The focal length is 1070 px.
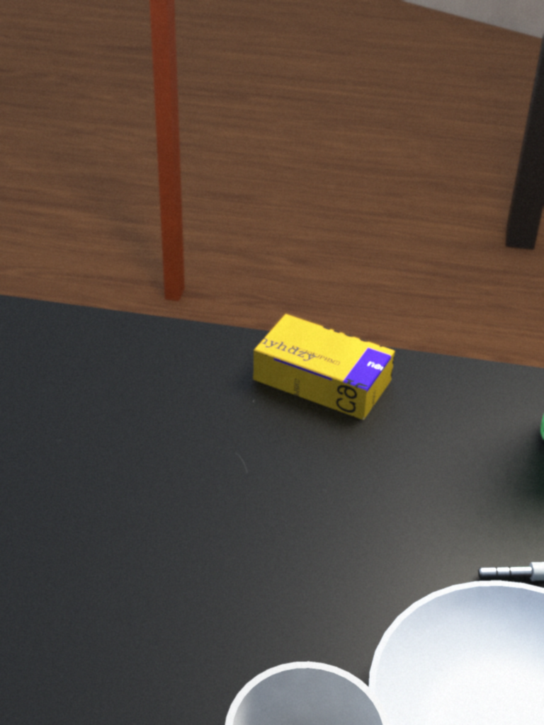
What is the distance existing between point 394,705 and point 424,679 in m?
0.03

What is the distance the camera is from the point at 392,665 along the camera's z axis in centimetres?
53.5

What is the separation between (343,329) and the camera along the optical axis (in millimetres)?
2287

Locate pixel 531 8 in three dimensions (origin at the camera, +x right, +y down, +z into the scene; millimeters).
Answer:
(842, -1150, 3472)

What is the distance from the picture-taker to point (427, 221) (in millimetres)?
2625

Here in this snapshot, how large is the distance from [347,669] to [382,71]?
2.94 m

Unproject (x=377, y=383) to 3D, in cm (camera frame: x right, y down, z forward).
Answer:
(7.0, 1.4, 70.5)

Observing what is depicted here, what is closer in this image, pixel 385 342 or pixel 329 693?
pixel 329 693

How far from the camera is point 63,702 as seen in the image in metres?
0.54

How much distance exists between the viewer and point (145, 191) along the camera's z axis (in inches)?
106.51

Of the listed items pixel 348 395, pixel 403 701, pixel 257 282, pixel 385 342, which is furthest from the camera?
pixel 257 282

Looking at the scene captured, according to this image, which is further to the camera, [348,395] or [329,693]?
[348,395]

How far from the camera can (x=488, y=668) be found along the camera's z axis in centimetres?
55.4

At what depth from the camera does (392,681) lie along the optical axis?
53.0cm

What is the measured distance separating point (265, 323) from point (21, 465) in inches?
64.83

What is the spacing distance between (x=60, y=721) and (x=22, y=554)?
0.368 ft

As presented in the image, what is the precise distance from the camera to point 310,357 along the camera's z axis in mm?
708

